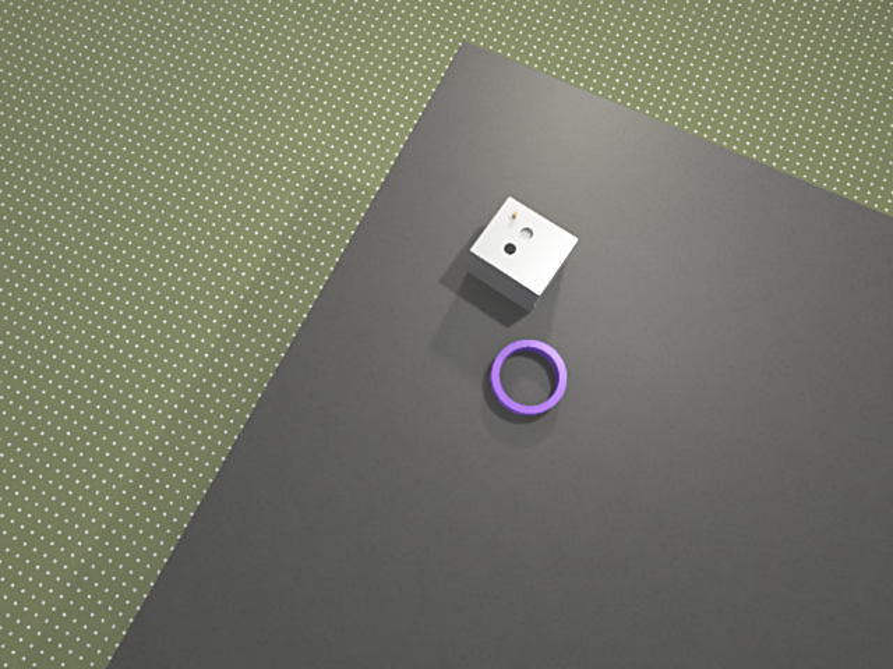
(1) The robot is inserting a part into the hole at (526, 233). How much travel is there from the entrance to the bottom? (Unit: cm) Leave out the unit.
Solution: 0.9
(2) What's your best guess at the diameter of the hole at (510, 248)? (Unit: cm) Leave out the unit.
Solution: 1.6
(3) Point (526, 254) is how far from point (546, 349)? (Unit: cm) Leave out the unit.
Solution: 12.3
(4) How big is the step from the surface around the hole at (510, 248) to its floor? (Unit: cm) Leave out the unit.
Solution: 3.1
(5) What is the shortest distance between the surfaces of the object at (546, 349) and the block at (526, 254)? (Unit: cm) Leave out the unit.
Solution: 4.3
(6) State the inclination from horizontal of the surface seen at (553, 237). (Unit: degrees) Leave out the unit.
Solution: 0
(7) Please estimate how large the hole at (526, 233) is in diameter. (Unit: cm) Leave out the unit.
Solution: 1.7
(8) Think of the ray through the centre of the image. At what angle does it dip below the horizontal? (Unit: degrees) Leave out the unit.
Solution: 76
